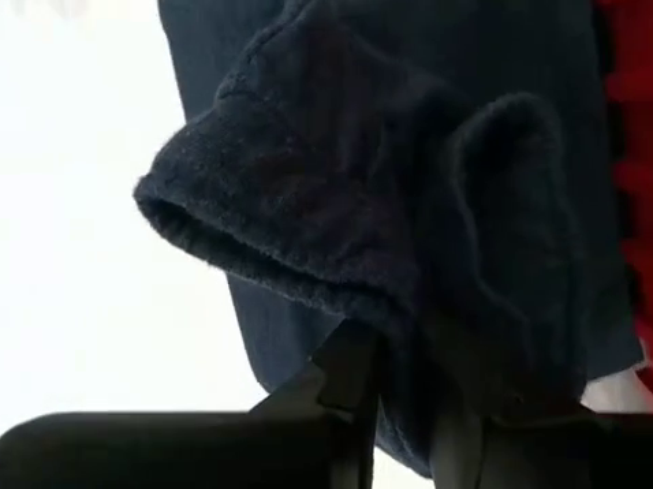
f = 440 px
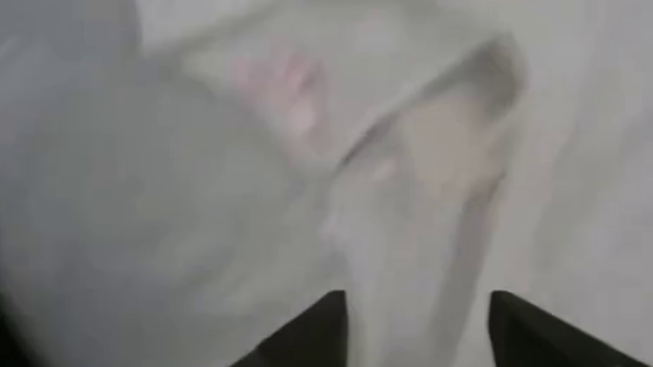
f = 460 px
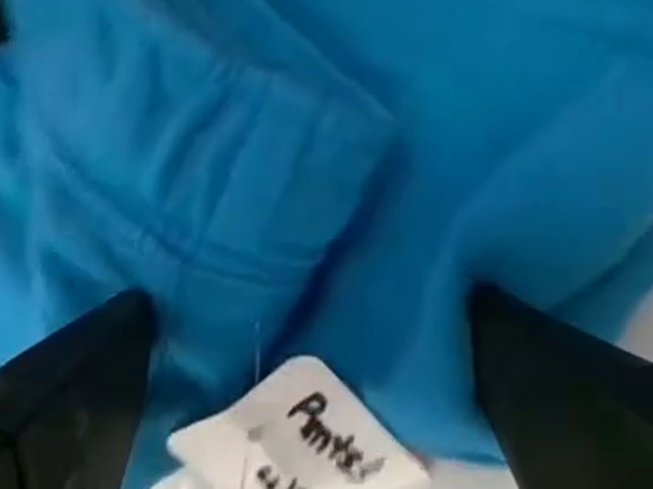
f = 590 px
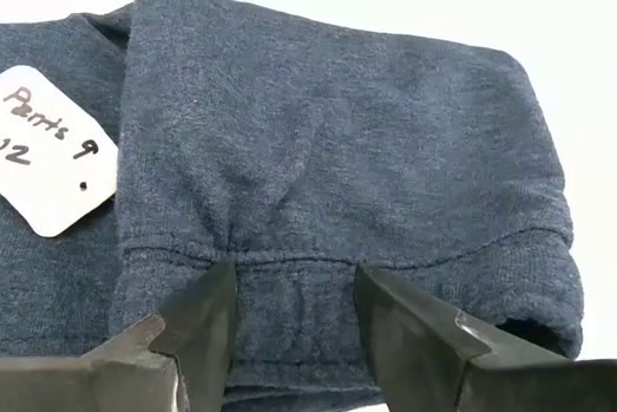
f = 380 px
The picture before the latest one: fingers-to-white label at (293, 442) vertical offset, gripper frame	Down 2.8 centimeters
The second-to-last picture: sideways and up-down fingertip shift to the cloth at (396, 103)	Right 1.9 centimeters, up 3.5 centimeters
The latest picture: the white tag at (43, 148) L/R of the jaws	Left
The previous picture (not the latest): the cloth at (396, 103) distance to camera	12.0 centimeters
